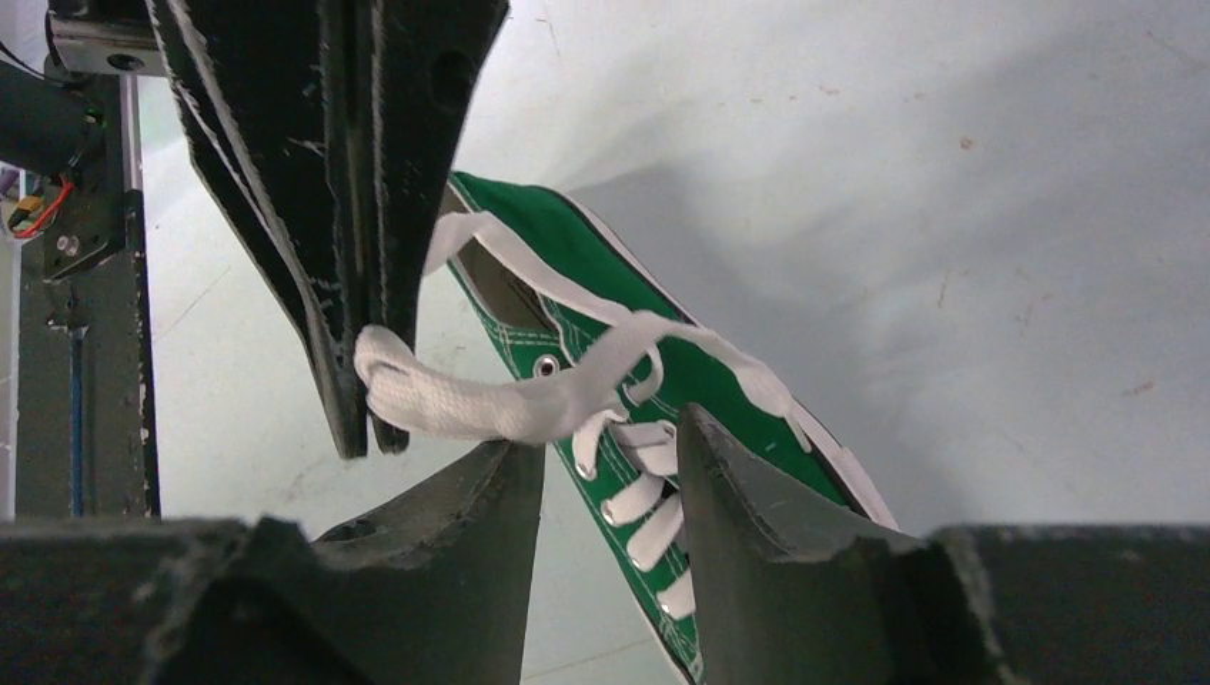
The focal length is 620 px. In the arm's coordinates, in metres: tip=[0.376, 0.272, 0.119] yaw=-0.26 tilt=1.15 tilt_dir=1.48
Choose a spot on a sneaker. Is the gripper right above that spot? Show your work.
Sneaker: pixel (611, 356)
Going straight down, the gripper lands at: (664, 433)
Error right in the picture ≈ 0.015 m, ignoring height (the point only appears left of the landing spot because of the viewpoint)
Error up in the picture ≈ 0.007 m
Picture right, in the arm's axes = (cos(yaw), sin(yaw)) = (cos(-0.26), sin(-0.26)) = (0.966, -0.257)
Picture up, in the arm's axes = (-sin(yaw), cos(yaw)) = (0.257, 0.966)
Move = error right * picture right + error up * picture up = 0.015 * (0.966, -0.257) + 0.007 * (0.257, 0.966) = (0.016, 0.003) m
Target = tip + move = (0.376, 0.272) + (0.016, 0.003) = (0.392, 0.275) m
Distance to move = sqrt(0.016^2 + 0.003^2) = 0.016 m
Lined up (within 0.02 m)? 0.016 < 0.02, so yes
